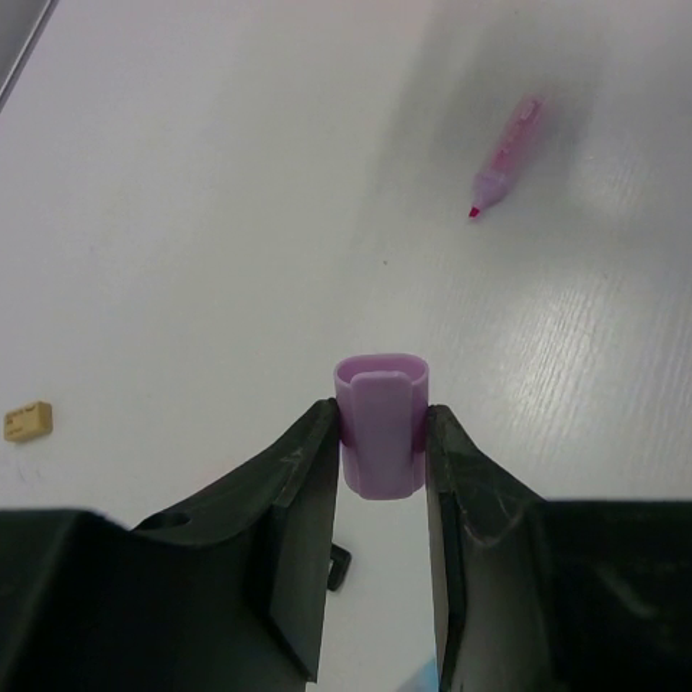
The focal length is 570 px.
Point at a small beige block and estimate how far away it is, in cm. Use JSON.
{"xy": [29, 421], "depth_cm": 40.5}
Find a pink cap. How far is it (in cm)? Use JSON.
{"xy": [381, 389], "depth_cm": 13.3}
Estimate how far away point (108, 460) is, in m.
0.390
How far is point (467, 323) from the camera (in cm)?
34.2
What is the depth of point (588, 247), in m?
0.333
